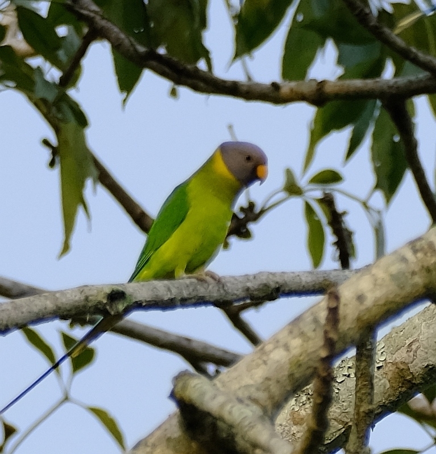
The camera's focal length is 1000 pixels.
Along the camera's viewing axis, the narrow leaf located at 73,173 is 0.789 m out.
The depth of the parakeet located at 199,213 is 0.920 m.
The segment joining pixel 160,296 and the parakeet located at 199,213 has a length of 0.280 m.
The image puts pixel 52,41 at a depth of 0.754 m.
